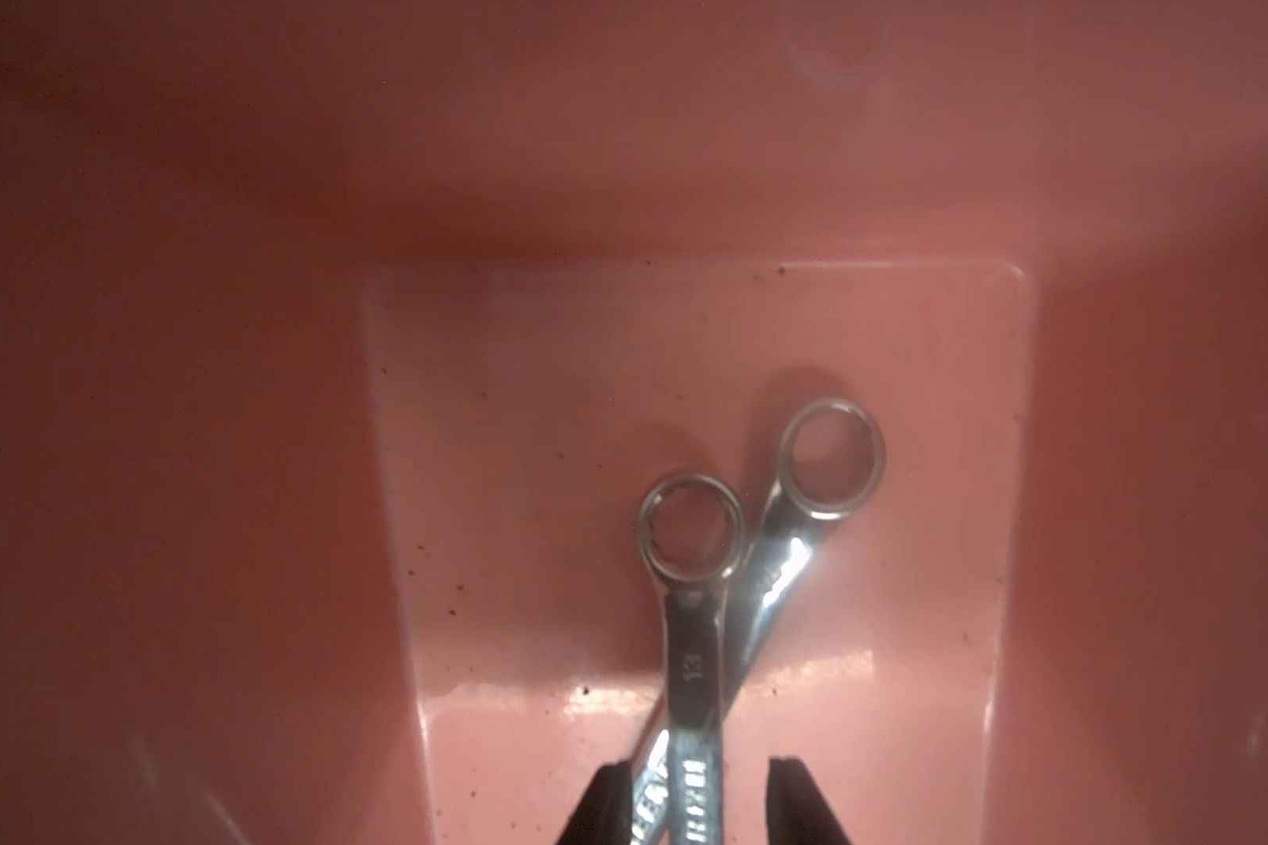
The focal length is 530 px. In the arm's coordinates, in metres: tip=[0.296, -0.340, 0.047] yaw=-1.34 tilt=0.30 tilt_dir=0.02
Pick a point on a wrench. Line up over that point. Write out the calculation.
Wrench: pixel (690, 646)
Going straight down, the gripper lands at: (702, 701)
Gap right in the picture ≈ -0.002 m
Gap up in the picture ≈ 0.012 m
Picture right, in the arm's axes = (cos(yaw), sin(yaw)) = (cos(-1.34), sin(-1.34)) = (0.229, -0.973)
Picture up, in the arm's axes = (-sin(yaw), cos(yaw)) = (0.973, 0.229)
Move = gap right · picture right + gap up · picture up = -0.002 · (0.229, -0.973) + 0.012 · (0.973, 0.229) = (0.011, 0.005) m
Target = tip + move = (0.296, -0.340) + (0.011, 0.005) = (0.307, -0.335) m
Distance to move = √(0.011² + 0.005²) = 0.012 m
Lined up before moving (within 0.02 m)? 0.012 < 0.02, so yes
